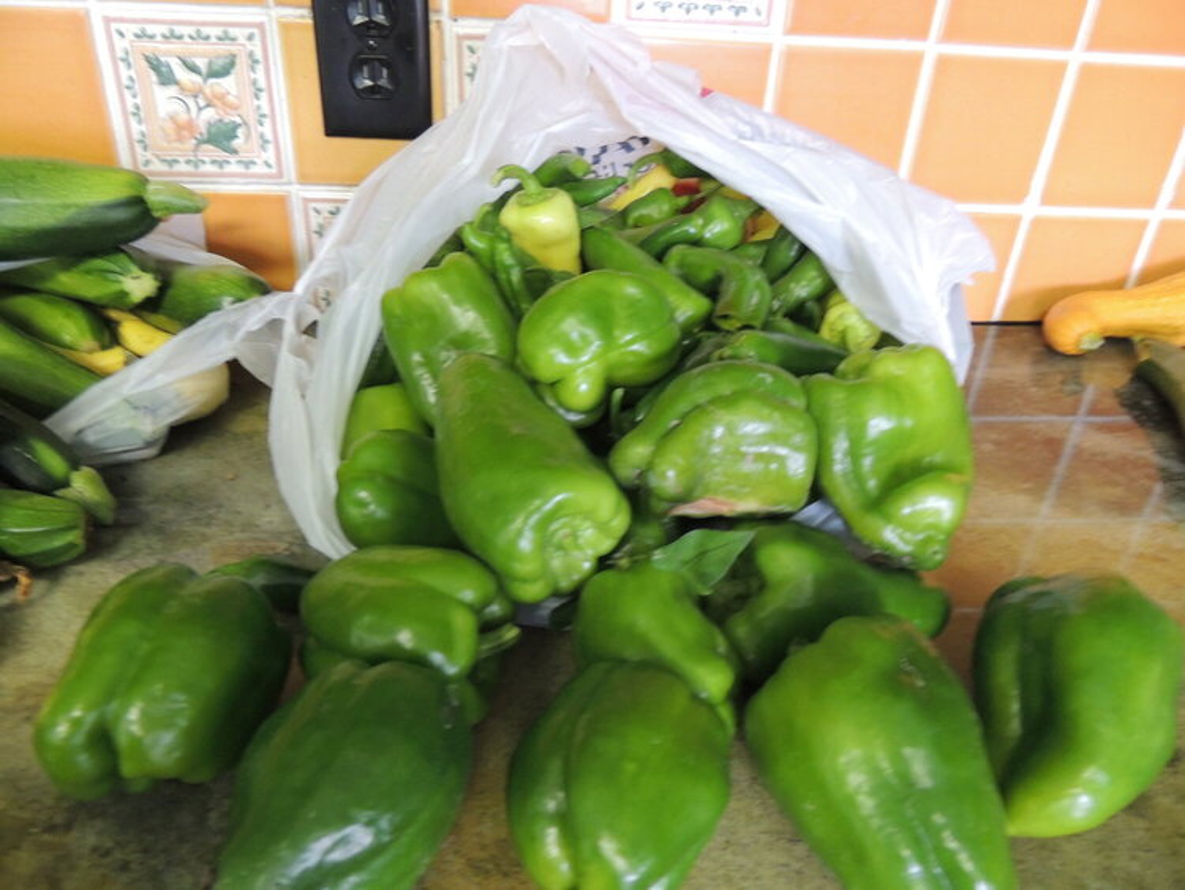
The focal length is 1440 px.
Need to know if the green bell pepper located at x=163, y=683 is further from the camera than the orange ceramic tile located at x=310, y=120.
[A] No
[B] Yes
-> A
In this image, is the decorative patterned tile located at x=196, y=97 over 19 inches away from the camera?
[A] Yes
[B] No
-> A
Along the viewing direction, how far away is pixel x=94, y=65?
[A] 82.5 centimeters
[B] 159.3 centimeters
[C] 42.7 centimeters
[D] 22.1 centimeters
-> A
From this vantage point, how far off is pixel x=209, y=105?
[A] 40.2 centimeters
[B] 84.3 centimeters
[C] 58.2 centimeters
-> B
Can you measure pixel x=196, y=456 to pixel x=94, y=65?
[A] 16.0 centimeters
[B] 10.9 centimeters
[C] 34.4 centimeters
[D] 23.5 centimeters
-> D
